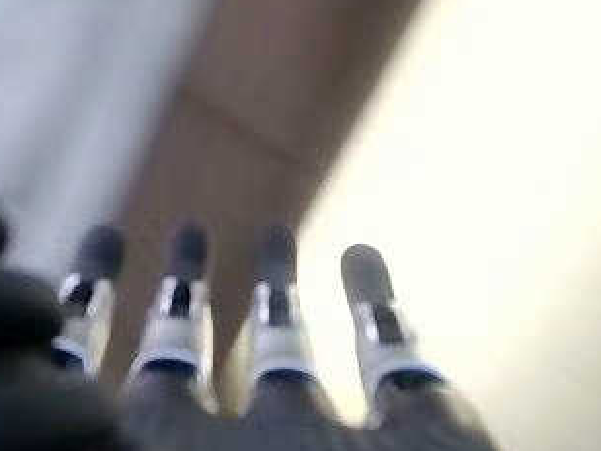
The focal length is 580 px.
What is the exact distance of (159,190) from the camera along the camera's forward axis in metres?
0.480

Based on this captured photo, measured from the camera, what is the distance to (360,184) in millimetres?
446

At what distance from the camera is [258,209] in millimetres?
435

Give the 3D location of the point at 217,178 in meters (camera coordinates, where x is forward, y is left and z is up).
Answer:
(0.452, 0.064, 0.036)

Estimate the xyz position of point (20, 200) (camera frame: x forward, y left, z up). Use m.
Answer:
(0.452, 0.230, 0.020)

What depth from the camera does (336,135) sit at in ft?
1.334

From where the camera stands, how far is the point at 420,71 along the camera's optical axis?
0.413m

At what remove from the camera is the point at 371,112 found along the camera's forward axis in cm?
40.0

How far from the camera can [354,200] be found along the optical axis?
1.489 ft

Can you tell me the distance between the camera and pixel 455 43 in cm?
42.6

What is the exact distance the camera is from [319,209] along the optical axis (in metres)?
0.426

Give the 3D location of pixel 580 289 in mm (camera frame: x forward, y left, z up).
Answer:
(540, -226, -51)
